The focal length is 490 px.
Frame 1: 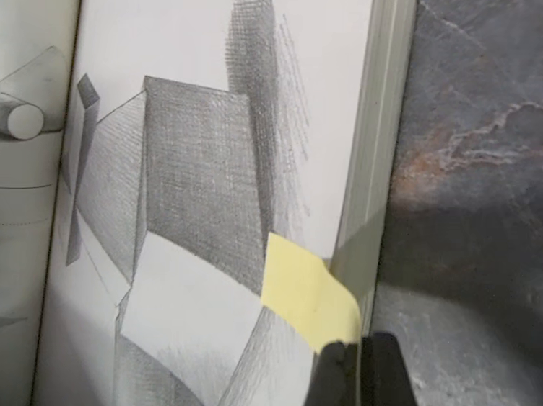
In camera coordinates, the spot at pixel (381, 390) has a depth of 8.4 cm.
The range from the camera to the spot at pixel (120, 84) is 20.5 cm.
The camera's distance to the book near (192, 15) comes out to 16.7 cm.
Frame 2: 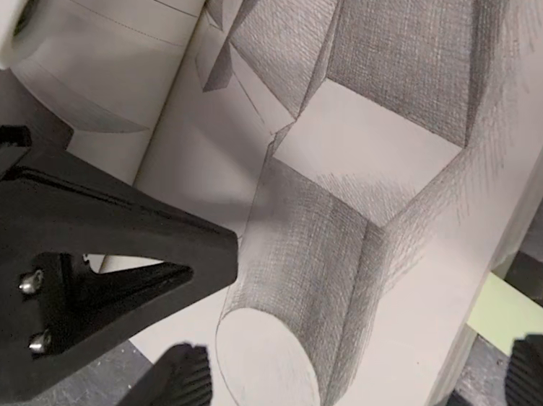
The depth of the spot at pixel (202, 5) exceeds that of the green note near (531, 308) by 8.9 cm.
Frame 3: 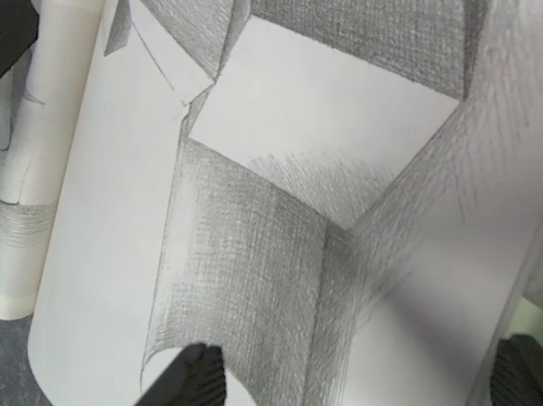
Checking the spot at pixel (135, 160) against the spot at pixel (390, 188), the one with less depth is the spot at pixel (390, 188).
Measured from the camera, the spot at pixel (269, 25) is 13.3 cm away.
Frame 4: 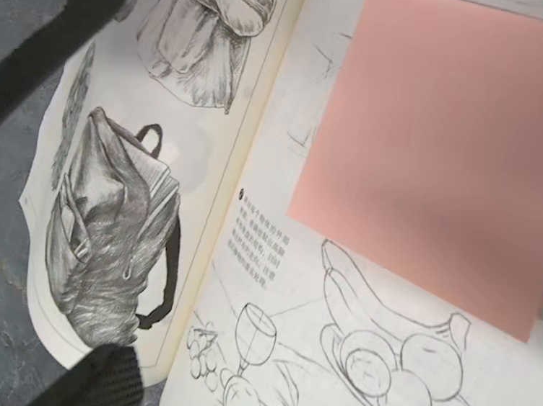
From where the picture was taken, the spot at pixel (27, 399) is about 36.2 cm away.
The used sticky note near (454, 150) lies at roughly 14.5 cm from the camera.
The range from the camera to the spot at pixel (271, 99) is 19.2 cm.
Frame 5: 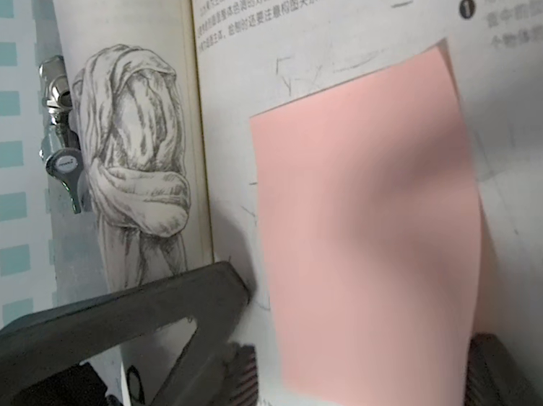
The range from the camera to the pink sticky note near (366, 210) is 11.7 cm.
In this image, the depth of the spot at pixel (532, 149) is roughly 7.9 cm.
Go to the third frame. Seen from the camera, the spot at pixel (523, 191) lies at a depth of 10.0 cm.
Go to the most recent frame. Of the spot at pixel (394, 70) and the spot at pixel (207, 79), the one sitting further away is the spot at pixel (207, 79).
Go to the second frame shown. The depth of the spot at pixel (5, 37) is 14.6 cm.
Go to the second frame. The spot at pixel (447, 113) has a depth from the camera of 16.9 cm.
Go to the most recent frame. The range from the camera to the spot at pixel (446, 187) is 9.6 cm.
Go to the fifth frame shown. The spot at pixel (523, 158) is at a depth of 8.0 cm.
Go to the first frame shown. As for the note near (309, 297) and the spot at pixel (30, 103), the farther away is the spot at pixel (30, 103).
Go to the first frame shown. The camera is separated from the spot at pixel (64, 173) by 24.8 cm.
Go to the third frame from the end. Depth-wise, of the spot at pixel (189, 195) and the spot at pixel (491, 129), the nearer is the spot at pixel (491, 129).
